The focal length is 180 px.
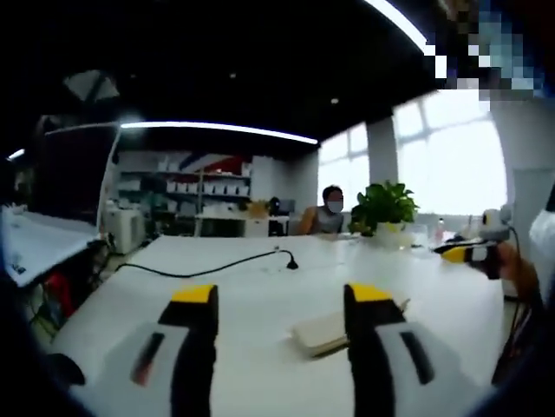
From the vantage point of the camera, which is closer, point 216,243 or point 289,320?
point 289,320

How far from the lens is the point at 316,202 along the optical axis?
177.63 inches

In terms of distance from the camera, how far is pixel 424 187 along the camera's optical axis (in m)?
1.965

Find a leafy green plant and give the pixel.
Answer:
[383, 206]

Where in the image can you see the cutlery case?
(323, 333)

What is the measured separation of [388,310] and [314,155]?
494.0 cm

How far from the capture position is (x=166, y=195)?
423.6 cm

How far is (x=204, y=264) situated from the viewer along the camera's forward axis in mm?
518

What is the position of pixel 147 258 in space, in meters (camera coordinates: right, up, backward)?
(-0.454, -0.175, -0.468)

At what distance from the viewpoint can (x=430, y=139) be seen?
1797 mm

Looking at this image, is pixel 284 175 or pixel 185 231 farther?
pixel 284 175

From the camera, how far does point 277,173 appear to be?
5623 mm

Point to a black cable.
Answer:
(291,263)

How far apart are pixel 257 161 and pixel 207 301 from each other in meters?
5.556

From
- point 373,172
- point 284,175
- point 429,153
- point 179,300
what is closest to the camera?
point 179,300

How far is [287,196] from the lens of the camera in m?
5.807

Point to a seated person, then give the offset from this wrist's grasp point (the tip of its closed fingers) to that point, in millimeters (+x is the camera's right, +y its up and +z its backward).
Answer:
(327, 212), offset (474, -13, -1762)

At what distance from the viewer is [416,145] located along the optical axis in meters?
2.040

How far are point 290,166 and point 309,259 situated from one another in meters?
5.449

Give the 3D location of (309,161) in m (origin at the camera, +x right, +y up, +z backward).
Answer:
(0.747, 1.281, -5.013)

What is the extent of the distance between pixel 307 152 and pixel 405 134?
3.176 metres
